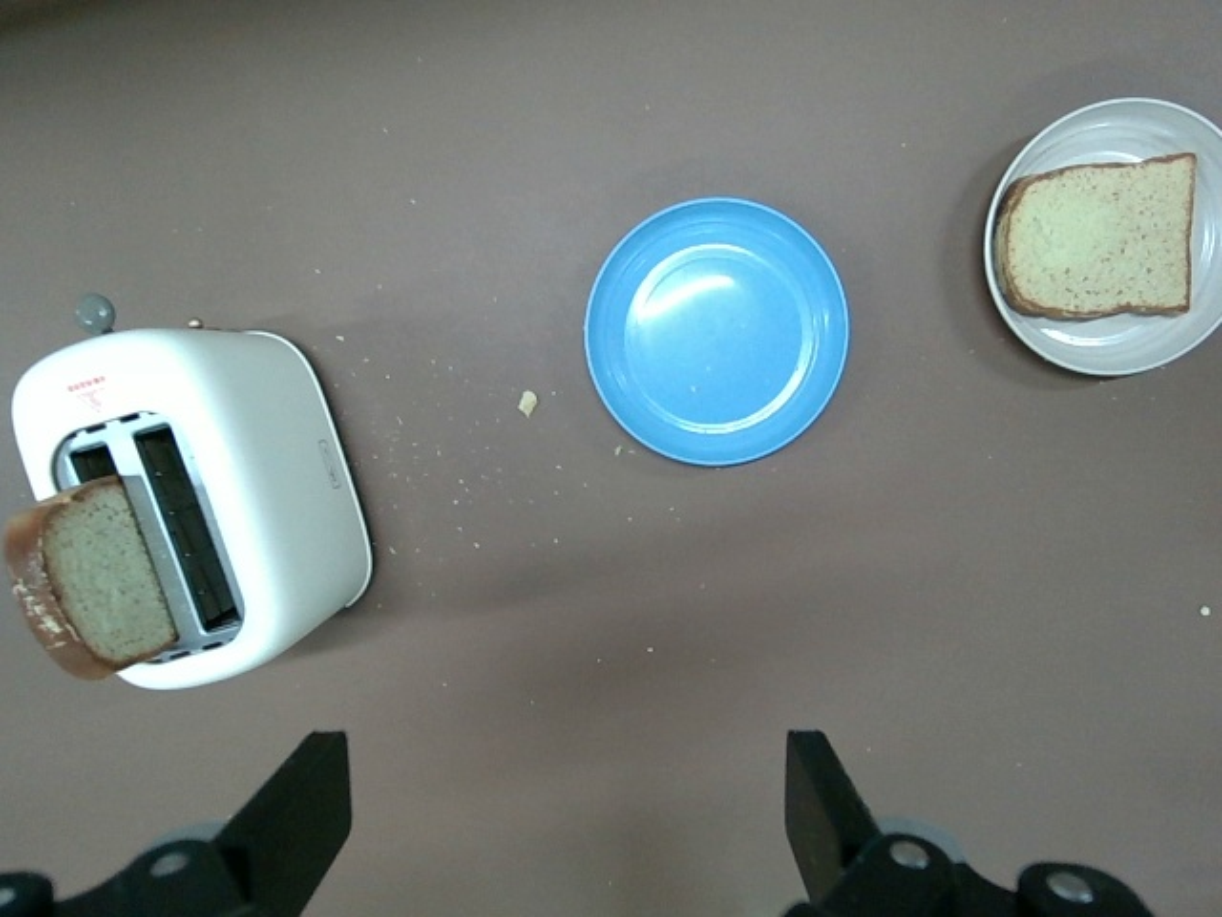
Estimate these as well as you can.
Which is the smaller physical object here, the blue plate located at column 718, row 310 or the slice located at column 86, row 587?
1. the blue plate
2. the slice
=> 2. the slice
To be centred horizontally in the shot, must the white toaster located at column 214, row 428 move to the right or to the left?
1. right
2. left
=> 1. right
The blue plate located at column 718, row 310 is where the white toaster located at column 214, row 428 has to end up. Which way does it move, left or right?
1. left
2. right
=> 2. right
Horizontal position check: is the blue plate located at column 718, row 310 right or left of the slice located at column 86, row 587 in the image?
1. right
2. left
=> 1. right
